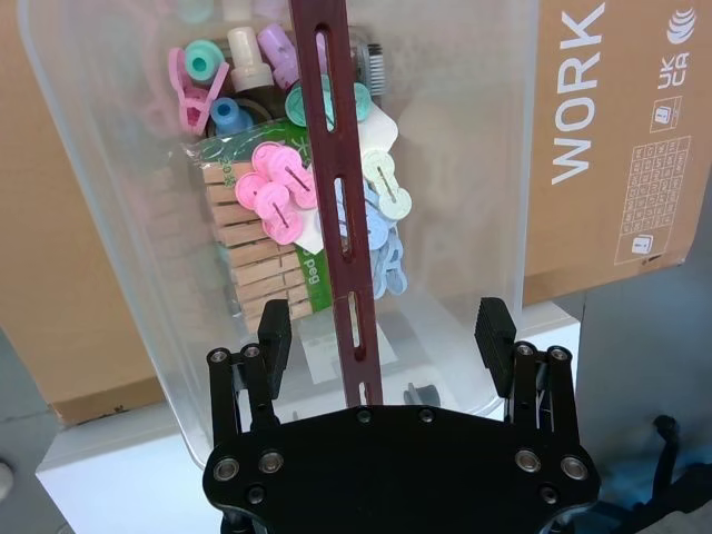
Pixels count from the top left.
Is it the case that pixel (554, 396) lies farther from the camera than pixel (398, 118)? no
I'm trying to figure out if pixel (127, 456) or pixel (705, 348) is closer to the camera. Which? pixel (127, 456)
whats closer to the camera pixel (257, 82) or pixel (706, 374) pixel (257, 82)
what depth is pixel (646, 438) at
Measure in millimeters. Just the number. 1521
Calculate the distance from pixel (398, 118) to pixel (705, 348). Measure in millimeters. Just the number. 1577
